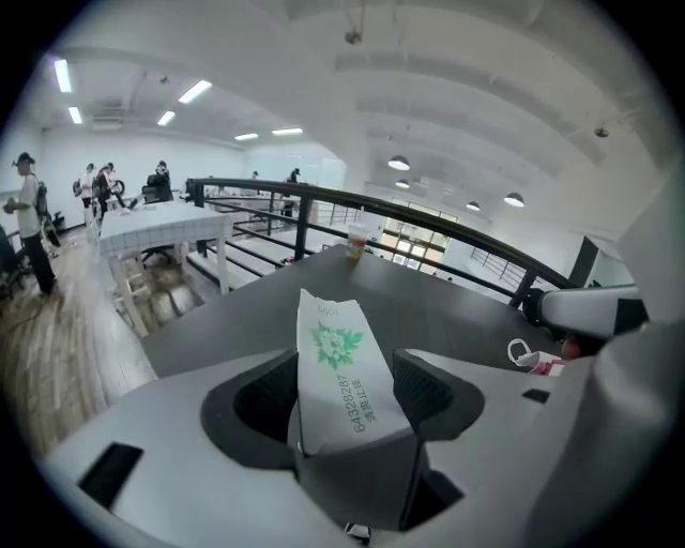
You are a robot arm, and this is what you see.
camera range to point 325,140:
317 centimetres
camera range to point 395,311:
38 centimetres
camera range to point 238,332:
22 centimetres
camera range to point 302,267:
48 centimetres
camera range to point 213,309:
24 centimetres
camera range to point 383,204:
78 centimetres
